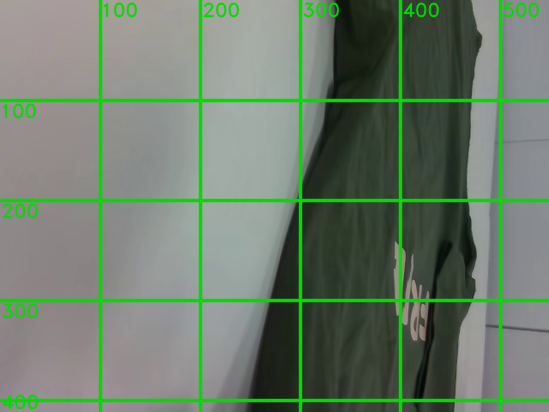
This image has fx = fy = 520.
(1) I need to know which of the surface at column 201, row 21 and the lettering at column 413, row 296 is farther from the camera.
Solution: the lettering at column 413, row 296
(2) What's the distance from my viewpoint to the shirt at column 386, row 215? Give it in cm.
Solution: 35.0cm
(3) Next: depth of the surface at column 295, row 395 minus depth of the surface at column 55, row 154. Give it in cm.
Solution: 8.5cm
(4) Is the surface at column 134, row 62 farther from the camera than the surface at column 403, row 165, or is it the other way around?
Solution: the surface at column 403, row 165
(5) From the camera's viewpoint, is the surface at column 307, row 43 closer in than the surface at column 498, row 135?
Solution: yes
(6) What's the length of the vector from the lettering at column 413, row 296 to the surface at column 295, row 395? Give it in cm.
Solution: 25.9cm
